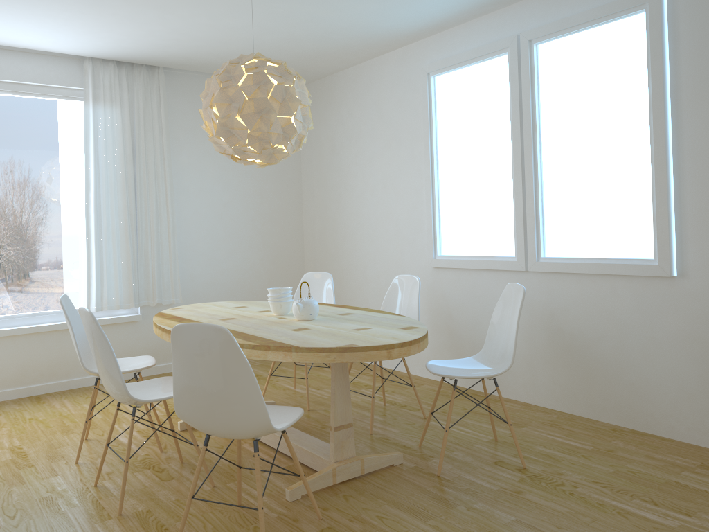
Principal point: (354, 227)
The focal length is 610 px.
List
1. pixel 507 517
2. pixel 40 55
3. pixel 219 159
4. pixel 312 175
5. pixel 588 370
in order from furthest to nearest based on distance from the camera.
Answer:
pixel 312 175, pixel 219 159, pixel 40 55, pixel 588 370, pixel 507 517

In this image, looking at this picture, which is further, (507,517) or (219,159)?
(219,159)

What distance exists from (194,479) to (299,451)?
91cm

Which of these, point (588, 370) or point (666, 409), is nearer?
point (666, 409)

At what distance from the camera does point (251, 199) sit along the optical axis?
6.00 metres

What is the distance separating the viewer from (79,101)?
5154 mm

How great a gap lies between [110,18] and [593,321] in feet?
12.2

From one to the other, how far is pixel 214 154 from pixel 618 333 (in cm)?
383

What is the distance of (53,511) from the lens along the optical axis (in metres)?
2.74

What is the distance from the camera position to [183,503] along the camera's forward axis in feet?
9.11

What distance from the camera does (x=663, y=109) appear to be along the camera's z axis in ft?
10.9

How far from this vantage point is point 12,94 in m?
4.84

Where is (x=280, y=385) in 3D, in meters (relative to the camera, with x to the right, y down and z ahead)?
(-0.59, 1.25, 4.85)

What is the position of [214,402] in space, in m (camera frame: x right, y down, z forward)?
(-0.51, 0.64, 2.25)

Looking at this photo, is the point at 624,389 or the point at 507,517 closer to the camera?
the point at 507,517

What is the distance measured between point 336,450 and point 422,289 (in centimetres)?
216

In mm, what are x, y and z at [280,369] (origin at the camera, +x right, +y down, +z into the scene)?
(-658, 1256, 5415)

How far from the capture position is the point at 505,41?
416 centimetres

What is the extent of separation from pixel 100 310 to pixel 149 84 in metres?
1.99

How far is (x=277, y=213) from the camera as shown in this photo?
6.17 metres

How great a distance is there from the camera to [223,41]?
4.73 m

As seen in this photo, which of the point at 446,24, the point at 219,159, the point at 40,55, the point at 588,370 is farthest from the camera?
the point at 219,159

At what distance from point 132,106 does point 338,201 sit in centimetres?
201
